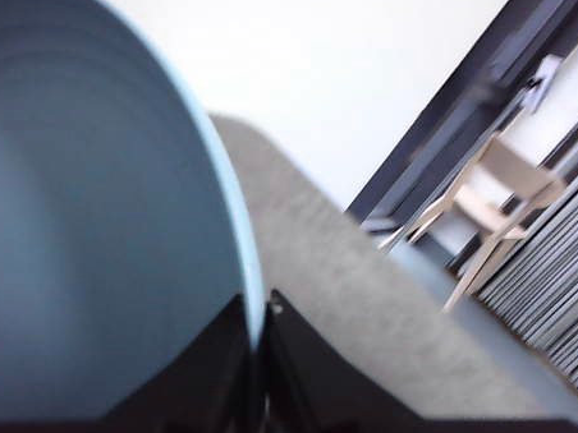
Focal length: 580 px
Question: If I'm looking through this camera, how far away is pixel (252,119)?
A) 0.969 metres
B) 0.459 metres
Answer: A

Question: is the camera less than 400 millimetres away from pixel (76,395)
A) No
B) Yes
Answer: B

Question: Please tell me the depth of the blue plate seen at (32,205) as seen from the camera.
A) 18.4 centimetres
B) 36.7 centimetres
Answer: A

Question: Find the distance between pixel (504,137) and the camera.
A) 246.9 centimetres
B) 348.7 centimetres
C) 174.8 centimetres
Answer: A

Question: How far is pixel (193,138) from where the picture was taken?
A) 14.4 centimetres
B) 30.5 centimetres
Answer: A

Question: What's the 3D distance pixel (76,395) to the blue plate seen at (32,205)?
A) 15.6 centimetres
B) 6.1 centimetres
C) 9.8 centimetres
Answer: B

